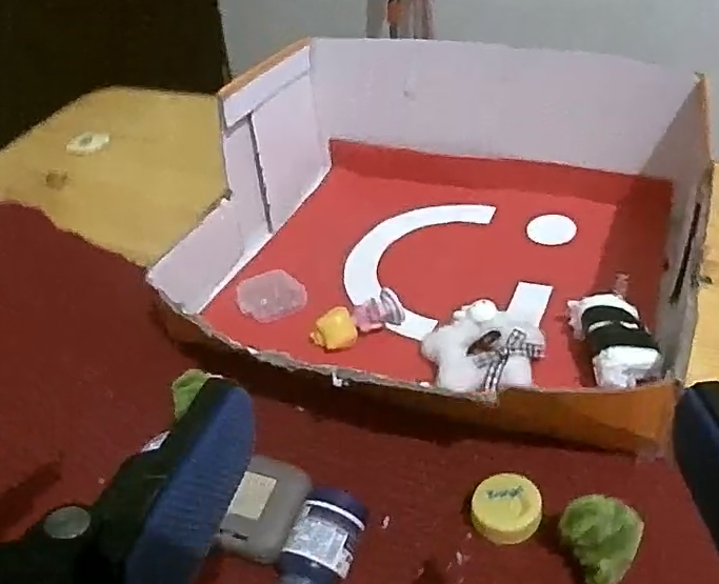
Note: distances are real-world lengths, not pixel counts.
Between pixel column 658, row 530 and pixel column 287, row 208, what's the distance? Tell me briefly.
Close to 12.9in.
Checking: how far is pixel column 445, row 530 from my camera right now? Tell me briefly.
Estimated at 10.5in.
What's the camera's distance to pixel column 388, row 571? Tell me briefly.
The camera is 10.1in from pixel column 388, row 571.
Pixel column 604, row 437: less than 23in from camera?
Yes
Depth estimate for pixel column 287, row 208, please. Tell me briefly.
I'd say 18.4in.
Can you tell how far pixel column 432, row 522 is from the camera? Tell me briefly.
It's roughly 10.7in from the lens.
When you look at this picture and think about how far things are from the camera, which would you say is nearer, pixel column 658, row 530 or pixel column 59, row 34? Tell me briefly.
Pixel column 658, row 530 is nearer.
What distance is there between pixel column 445, row 530 and pixel column 59, row 34? Tell me briefly.
roughly 55.4in
